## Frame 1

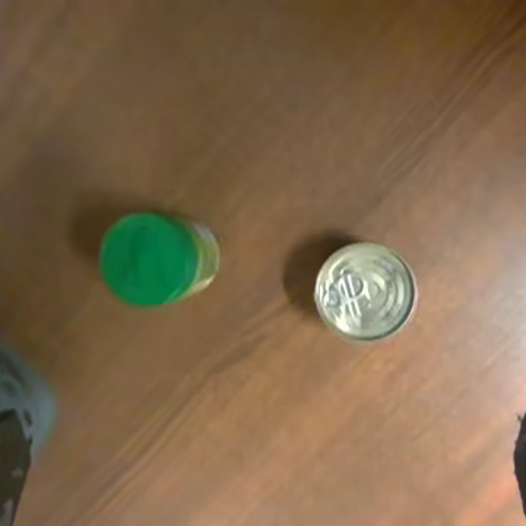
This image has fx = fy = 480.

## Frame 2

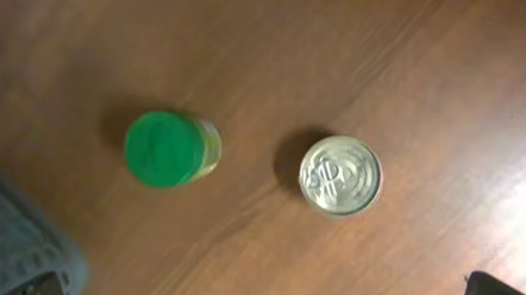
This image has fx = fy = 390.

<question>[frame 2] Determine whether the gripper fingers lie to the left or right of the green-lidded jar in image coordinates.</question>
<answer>right</answer>
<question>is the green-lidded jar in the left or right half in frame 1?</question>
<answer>left</answer>
